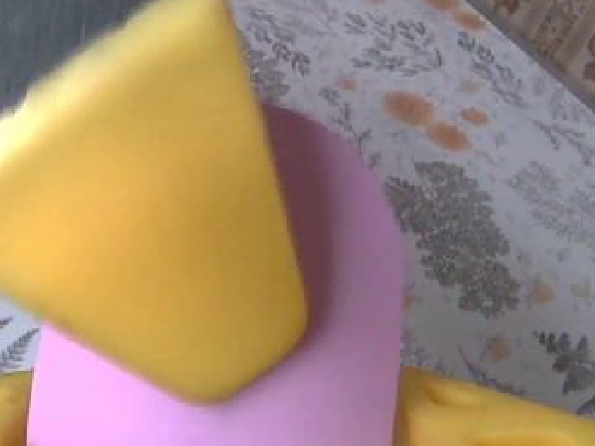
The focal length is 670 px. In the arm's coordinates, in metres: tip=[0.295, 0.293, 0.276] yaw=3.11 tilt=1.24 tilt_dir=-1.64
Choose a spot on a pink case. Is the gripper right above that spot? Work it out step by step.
Pink case: at (229, 419)
Spot straight below the gripper: (208, 400)
Error right in the picture ≈ 0.000 m
Error up in the picture ≈ -0.011 m
Picture right, in the arm's axes = (cos(yaw), sin(yaw)) = (cos(3.11), sin(3.11)) = (-1.000, 0.032)
Picture up, in the arm's axes = (-sin(yaw), cos(yaw)) = (-0.032, -1.000)
Move = error right · picture right + error up · picture up = 0.000 · (-1.000, 0.032) + (-0.011) · (-0.032, -1.000) = (0.000, 0.011) m
Goal = tip + move = (0.295, 0.293) + (0.000, 0.011) = (0.295, 0.304) m
Length of the move = √(0.000² + 0.011²) = 0.011 m
Lined up (within 0.02 m)? 0.011 < 0.02, so yes
